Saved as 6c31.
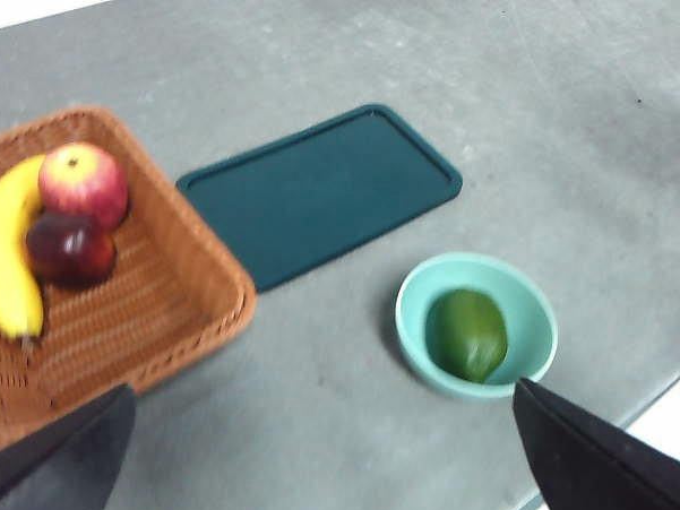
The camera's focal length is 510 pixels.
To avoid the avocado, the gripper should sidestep left.
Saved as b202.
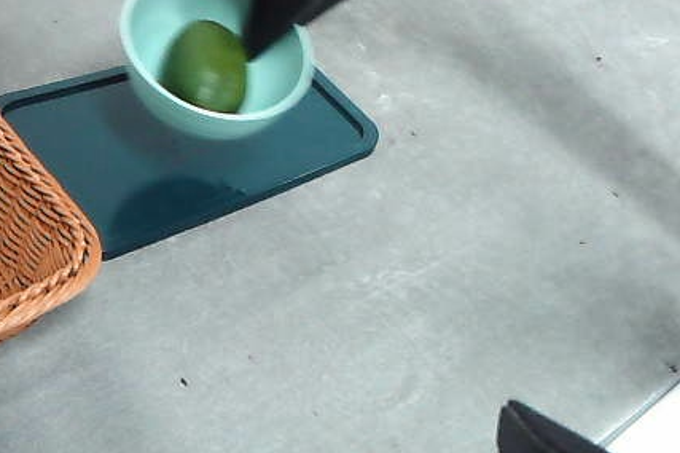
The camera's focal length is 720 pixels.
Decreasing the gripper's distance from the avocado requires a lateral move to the left.
